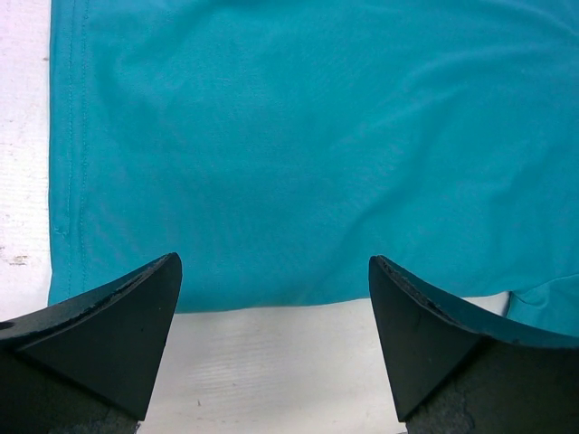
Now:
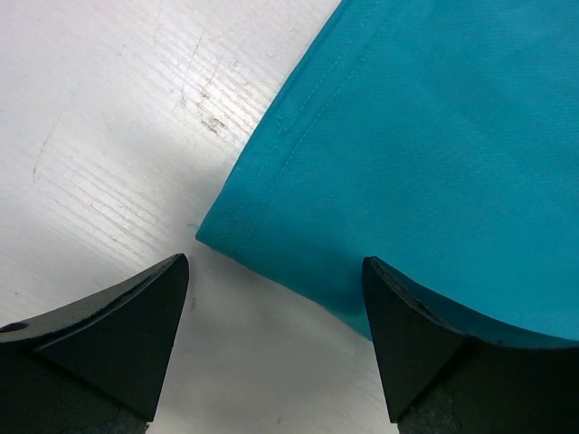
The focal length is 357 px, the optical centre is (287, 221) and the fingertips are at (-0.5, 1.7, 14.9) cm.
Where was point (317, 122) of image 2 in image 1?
[84, 215]
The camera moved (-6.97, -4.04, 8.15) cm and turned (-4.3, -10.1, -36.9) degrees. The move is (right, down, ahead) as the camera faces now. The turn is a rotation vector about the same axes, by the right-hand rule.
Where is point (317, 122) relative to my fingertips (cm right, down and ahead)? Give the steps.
Match in image 1: (84, 215)
Lens distortion: small
Without the rotation = (84, 215) rotated by (4.3, 10.1, 36.9) degrees = (203, 96)
Shift in x = 203 - 317 = -114 px
Pixels from centre = 203 - 287 = -84 px
Depth = (focal length * move right - pixels from centre * move ahead) / shift = (357 * (-6.97) - (-84) * 8.15) / (-114) = (-2488.29 - (-684.6)) / (-114) = -1803.69 / (-114) = 15.8 cm
Right of the camera = (x - centre x) * depth / focal length = (317 - 287) * 15.8 / 357 = 1.3 cm
Down from the camera = (y - centre y) * depth / focal length = (122 - 221) * 15.8 / 357 = -4.4 cm
Offset = (right, down, depth) - fingertips = (1.3, -4.4, 15.8) - (-0.5, 1.7, 14.9) = (1.8, -6.1, 0.9) cm
Between the fingers? no
